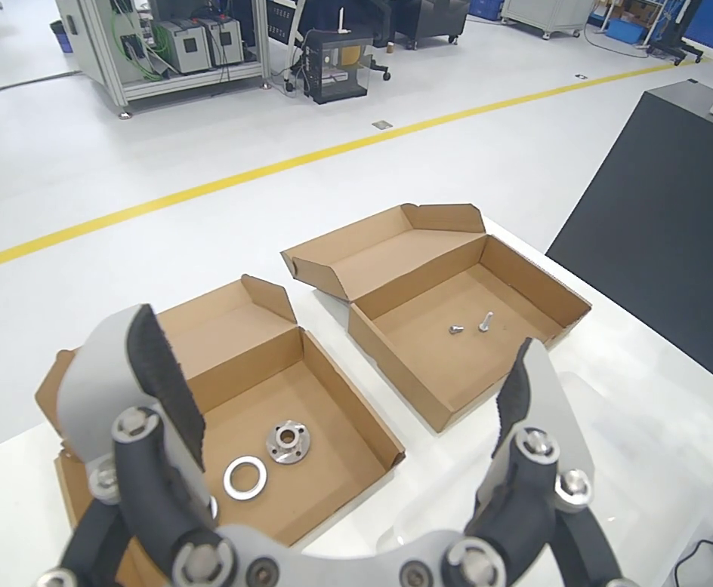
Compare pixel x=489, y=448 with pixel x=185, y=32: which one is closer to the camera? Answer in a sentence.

Pretty sure it's pixel x=489, y=448.

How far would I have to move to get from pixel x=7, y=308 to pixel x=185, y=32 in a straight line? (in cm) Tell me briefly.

Straight line: 224 centimetres.

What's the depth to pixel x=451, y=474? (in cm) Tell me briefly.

About 44 centimetres.

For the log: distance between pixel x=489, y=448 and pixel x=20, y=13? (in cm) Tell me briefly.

Approximately 703 centimetres.

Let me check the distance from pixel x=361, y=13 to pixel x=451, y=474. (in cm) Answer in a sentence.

My estimate is 360 centimetres.

